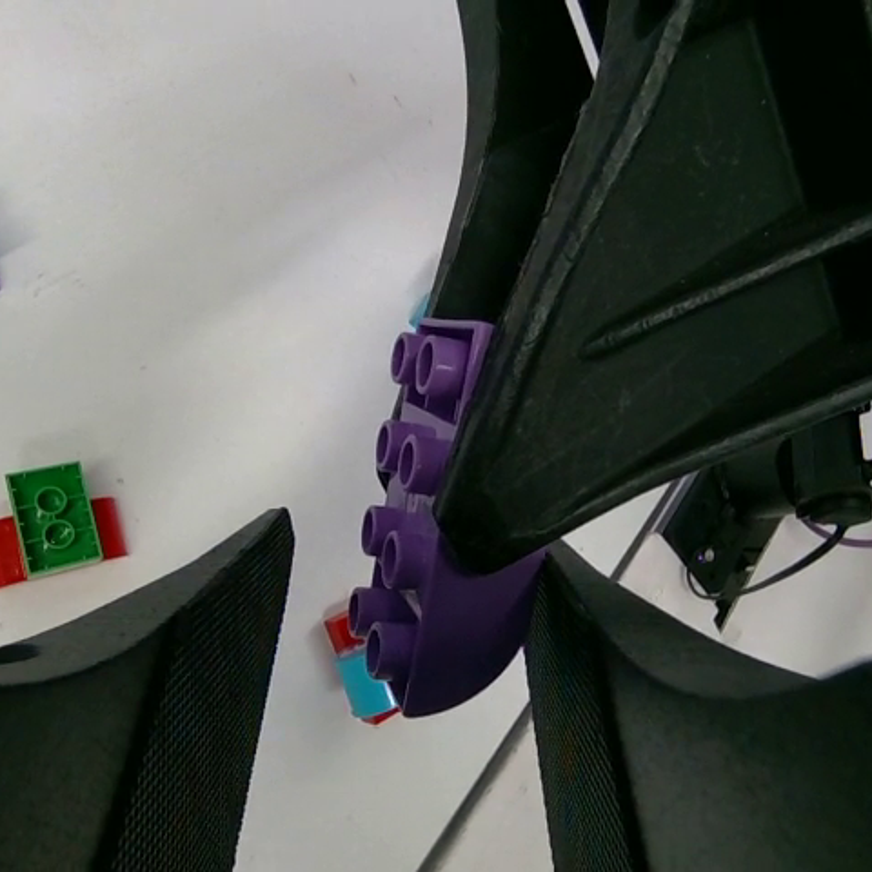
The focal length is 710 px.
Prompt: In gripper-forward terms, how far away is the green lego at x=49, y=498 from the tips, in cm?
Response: Roughly 10.4 centimeters

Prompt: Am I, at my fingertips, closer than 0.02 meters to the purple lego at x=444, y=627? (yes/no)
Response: No

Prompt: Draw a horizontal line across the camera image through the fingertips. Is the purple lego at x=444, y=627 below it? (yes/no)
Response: Yes

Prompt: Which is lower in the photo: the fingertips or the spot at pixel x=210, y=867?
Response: The spot at pixel x=210, y=867

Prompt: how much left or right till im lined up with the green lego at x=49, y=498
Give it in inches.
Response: 6.7 inches to the left

